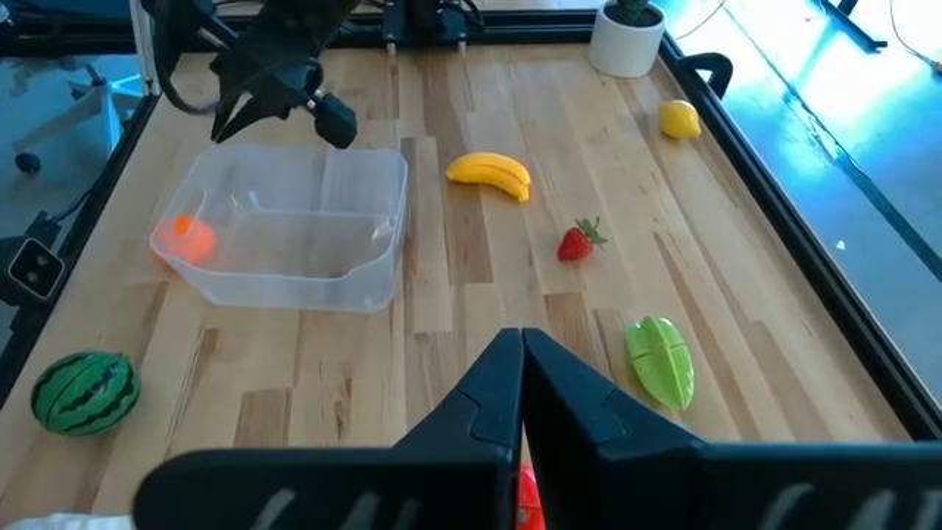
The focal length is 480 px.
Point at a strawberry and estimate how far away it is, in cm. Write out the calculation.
Location: (580, 237)
Edge pixels: (579, 219), (582, 258)
Apparent size = sqrt((582 - 579)^2 + (258 - 219)^2) = 39 px
Actual size ≈ 3.9 cm
Distance = focal length * actual size / apparent size = 480 * 3.9 / 39 = 48.0 cm
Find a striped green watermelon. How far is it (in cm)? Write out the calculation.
Location: (86, 390)
Edge pixels: (86, 352), (86, 433)
Apparent size = 433 - 352 = 81 px
Actual size ≈ 5.7 cm
Distance = focal length * actual size / apparent size = 480 * 5.7 / 81 = 33.8 cm
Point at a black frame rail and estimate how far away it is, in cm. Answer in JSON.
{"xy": [374, 30], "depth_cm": 70.2}
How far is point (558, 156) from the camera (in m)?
0.583
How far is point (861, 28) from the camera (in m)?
2.634
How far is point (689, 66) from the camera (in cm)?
68.8
